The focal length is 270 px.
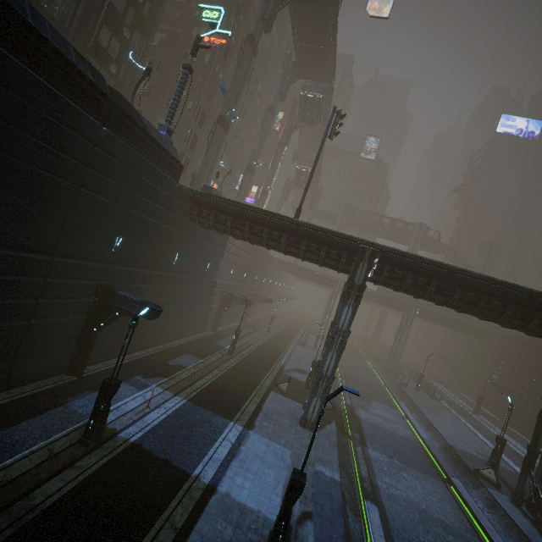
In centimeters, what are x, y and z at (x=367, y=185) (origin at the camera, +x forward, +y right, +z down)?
(7525, 2669, -2363)

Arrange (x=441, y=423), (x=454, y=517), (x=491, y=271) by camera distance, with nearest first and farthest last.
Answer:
(x=454, y=517), (x=441, y=423), (x=491, y=271)

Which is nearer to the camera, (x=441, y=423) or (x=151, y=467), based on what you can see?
(x=151, y=467)

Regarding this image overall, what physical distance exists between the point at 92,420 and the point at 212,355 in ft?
46.4

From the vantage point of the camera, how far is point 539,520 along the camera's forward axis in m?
15.9

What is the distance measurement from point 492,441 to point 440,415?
4.58 metres

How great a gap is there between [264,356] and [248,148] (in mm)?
39564

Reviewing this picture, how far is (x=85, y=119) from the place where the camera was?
10.8m

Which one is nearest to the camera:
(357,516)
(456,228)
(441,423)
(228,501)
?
(228,501)

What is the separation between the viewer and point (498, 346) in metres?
43.3

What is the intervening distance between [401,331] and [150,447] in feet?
154

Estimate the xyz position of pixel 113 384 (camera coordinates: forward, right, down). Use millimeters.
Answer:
(10094, -5883, 4211)

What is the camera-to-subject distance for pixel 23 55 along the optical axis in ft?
29.0

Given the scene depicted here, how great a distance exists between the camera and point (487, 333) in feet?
149

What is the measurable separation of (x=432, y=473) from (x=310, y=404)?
10.9 metres

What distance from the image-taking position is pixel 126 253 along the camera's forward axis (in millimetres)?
15508

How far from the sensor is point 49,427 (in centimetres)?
1035

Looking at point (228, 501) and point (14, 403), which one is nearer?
point (228, 501)

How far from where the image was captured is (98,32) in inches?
762

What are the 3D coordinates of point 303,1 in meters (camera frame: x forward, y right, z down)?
(29.25, 3.52, -29.11)

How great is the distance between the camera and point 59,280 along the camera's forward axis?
12.0m

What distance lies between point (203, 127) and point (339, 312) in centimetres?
2957

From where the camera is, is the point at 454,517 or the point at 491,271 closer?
the point at 454,517
